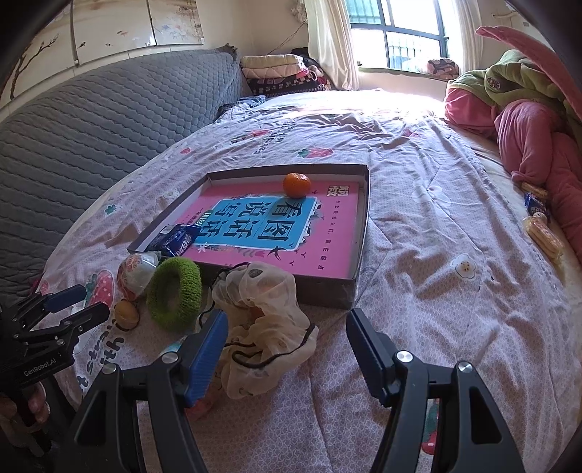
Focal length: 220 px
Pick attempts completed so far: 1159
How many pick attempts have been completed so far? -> 1159 pick attempts
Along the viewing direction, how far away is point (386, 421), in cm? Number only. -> 10.8
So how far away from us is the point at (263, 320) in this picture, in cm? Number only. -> 13.1
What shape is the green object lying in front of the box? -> It is curved, like a letter C.
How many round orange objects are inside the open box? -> Just one.
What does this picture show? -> It shows a bed with a patterned sheet, with an open box and various small items on it and black gripper parts at the edges of the view.
